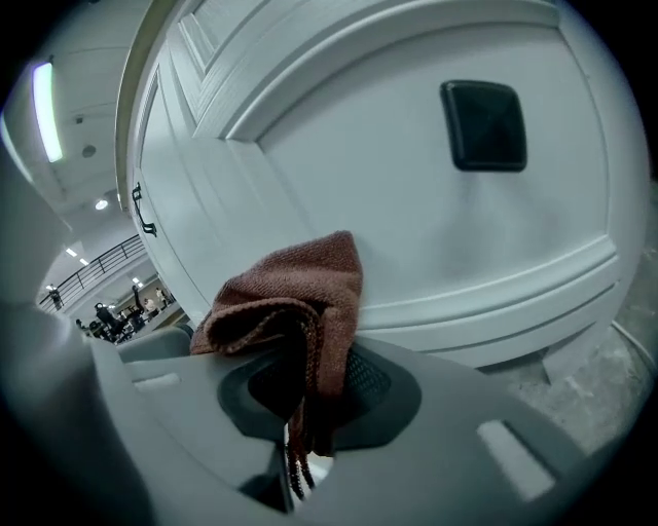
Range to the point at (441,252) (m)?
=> The point at (441,252) sits about 0.072 m away.
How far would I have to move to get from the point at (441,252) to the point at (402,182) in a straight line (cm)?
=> That's roughly 4.2 cm.
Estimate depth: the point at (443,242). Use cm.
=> That's 6.9 cm.
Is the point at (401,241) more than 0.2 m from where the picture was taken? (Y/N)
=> N
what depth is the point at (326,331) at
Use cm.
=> Roughly 8.5 cm from the viewpoint.
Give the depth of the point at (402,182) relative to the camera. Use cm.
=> Maybe 6.2 cm.
